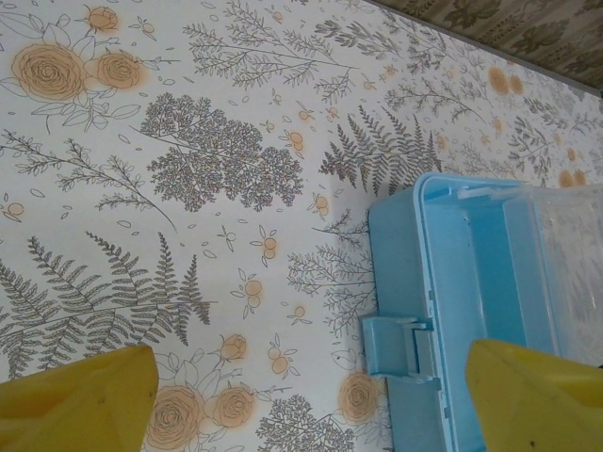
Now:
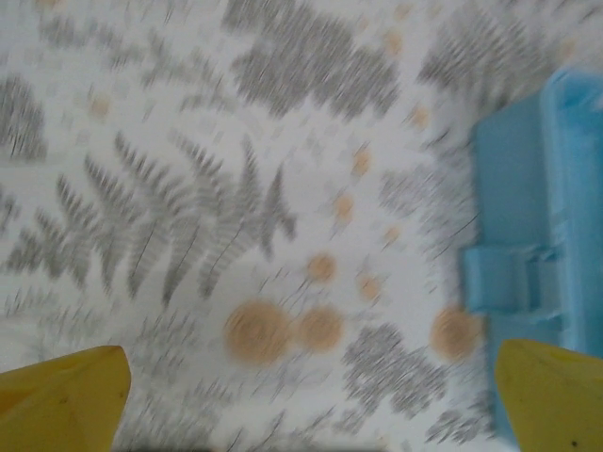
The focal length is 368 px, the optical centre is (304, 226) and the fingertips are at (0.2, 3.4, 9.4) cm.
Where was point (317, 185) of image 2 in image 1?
[229, 271]
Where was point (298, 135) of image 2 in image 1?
[211, 226]
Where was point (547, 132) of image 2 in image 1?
[419, 221]
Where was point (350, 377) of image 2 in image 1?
[263, 449]
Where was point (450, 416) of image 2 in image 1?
out of view
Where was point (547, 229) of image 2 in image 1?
[424, 303]
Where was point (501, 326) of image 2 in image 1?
[396, 386]
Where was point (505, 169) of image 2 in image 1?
[392, 250]
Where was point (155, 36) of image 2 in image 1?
[76, 142]
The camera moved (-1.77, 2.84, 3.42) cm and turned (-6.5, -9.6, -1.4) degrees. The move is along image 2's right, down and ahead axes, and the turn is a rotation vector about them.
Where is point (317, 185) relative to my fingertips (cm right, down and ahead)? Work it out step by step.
Same point in image 1: (229, 271)
Lens distortion: small
Without the rotation = (229, 271) rotated by (6.5, 9.6, 1.4) degrees = (291, 227)
Shift in y = 227 - 185 = 42 px
Pixels from centre = 227 - 226 = 1 px
Depth = (focal length * move down - pixels from centre * move ahead) / shift = (368 * 2.84 - 1 * 3.42) / 42 = (1045.12 - 3.42) / 42 = 1041.7 / 42 = 24.8 cm
Right of the camera = (x - centre x) * depth / focal length = (317 - 304) * 24.8 / 368 = 0.9 cm
Down from the camera = (y - centre y) * depth / focal length = (185 - 226) * 24.8 / 368 = -2.8 cm
From the fingertips = (right, down, depth) - fingertips = (0.9, -2.8, 24.8) - (0.2, 3.4, 9.4) = (0.7, -6.2, 15.4) cm
If I closed now, would that point be between the fingertips? no
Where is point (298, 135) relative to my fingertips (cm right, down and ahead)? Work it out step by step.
Same point in image 1: (211, 226)
Lens distortion: small
Without the rotation = (211, 226) rotated by (6.5, 9.6, 1.4) degrees = (275, 183)
Shift in y = 183 - 135 = 48 px
Pixels from centre = 183 - 226 = -43 px
Depth = (focal length * move down - pixels from centre * move ahead) / shift = (368 * 2.84 - (-43) * 3.42) / 48 = (1045.12 - (-147.06)) / 48 = 1192.18 / 48 = 24.8 cm
Right of the camera = (x - centre x) * depth / focal length = (298 - 304) * 24.8 / 368 = -0.4 cm
Down from the camera = (y - centre y) * depth / focal length = (135 - 226) * 24.8 / 368 = -6.1 cm
From the fingertips = (right, down, depth) - fingertips = (-0.4, -6.1, 24.8) - (0.2, 3.4, 9.4) = (-0.6, -9.5, 15.4) cm
If I closed now, would that point be between the fingertips? no
